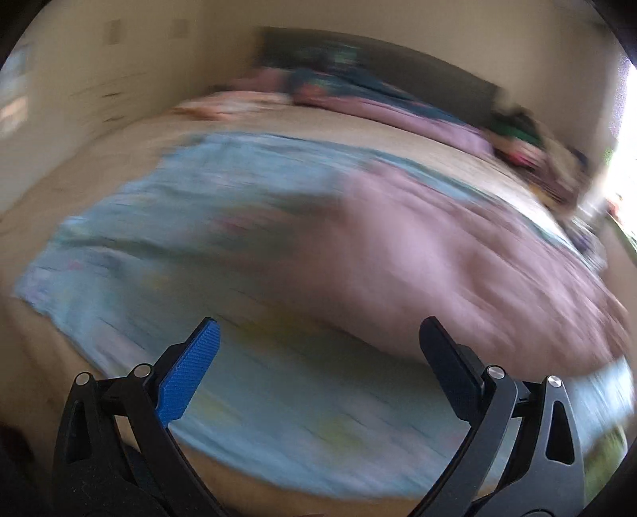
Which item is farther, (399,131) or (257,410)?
(399,131)

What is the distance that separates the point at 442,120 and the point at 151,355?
148.9 centimetres

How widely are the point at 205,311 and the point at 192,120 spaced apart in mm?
806

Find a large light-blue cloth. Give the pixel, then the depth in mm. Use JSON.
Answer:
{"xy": [167, 247], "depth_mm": 239}

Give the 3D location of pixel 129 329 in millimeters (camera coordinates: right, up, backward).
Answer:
(-166, -67, -159)

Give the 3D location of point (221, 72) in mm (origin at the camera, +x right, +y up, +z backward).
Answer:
(-947, 1768, -1763)

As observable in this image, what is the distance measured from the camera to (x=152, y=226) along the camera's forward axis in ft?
0.850

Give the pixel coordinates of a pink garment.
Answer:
(457, 271)

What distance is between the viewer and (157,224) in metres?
0.263

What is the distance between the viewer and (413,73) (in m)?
1.450

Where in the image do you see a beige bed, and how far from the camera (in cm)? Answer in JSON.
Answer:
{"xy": [279, 131], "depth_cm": 64.4}

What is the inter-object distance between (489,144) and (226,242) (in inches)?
76.94

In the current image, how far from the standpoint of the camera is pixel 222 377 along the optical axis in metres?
0.155

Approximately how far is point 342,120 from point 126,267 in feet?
3.244

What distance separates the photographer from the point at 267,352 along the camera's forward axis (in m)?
0.179

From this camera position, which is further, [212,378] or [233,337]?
[233,337]

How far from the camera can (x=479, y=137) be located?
3.551 ft

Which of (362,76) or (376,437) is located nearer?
(376,437)

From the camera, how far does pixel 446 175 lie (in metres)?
0.602

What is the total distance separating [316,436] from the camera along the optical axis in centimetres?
13.9
